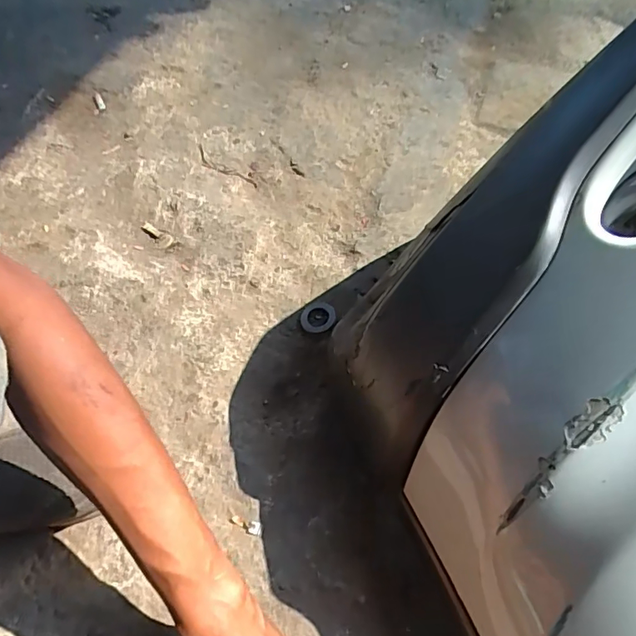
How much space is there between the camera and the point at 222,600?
0.369 meters

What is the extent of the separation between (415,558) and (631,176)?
1.297 feet

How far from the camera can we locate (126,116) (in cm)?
81.6

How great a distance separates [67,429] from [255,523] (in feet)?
0.802

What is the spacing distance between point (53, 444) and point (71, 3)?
100.8 cm

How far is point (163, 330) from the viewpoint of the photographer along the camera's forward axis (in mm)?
617

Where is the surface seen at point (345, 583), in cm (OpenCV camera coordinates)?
(2.7, 25.6, 48.4)

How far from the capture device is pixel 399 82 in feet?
2.735

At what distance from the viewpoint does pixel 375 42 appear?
0.932 metres

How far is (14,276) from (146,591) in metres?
0.328

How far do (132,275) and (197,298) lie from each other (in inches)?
3.67

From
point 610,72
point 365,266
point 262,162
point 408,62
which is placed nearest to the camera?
point 610,72

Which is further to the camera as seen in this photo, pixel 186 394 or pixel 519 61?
pixel 519 61

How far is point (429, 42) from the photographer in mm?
892

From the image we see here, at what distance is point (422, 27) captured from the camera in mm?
953

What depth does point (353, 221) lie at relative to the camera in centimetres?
70.8

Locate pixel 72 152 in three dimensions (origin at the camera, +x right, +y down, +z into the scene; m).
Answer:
(-0.381, -0.257, 0.779)

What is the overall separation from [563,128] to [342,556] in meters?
0.427

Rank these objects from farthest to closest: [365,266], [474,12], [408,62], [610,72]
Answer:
[474,12]
[408,62]
[365,266]
[610,72]

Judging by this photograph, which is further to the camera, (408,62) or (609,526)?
(408,62)

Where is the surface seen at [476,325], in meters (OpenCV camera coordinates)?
(0.119, 0.006, 0.375)

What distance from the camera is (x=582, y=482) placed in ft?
1.069

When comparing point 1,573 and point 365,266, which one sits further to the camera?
point 365,266
